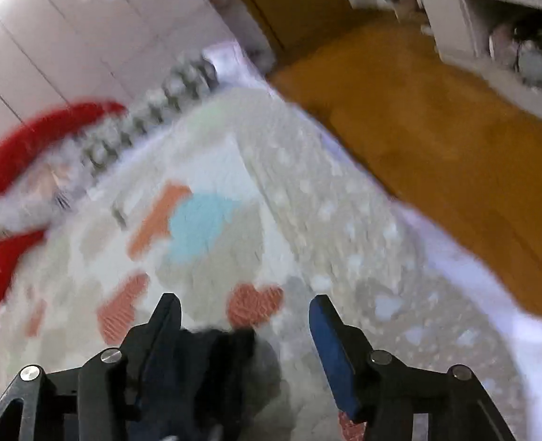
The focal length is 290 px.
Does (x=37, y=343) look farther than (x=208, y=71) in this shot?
No

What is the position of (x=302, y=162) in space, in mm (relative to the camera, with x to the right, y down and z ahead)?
(32, -58, 289)

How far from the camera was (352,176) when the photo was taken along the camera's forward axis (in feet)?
0.830

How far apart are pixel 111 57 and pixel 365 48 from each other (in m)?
1.798

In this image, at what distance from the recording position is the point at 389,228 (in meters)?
0.199

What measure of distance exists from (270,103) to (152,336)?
422mm

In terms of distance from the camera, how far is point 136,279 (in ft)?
0.942

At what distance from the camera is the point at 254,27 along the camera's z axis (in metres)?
2.194

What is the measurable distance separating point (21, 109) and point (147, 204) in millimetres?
2285

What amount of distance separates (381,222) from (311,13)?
110.64 inches

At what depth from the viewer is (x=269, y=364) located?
16.5 centimetres

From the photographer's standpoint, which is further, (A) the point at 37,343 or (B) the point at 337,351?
(A) the point at 37,343

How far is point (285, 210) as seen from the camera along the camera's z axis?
0.248 meters

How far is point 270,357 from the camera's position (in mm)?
167

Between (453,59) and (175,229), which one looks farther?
(453,59)

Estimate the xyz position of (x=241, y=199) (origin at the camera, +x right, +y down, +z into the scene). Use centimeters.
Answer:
(-2.9, -2.0, 27.9)

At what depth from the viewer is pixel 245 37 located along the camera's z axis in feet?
7.321

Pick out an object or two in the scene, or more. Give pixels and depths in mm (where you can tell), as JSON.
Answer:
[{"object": "pants", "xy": [200, 385]}, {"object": "wooden floor", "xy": [460, 163], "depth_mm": 823}]
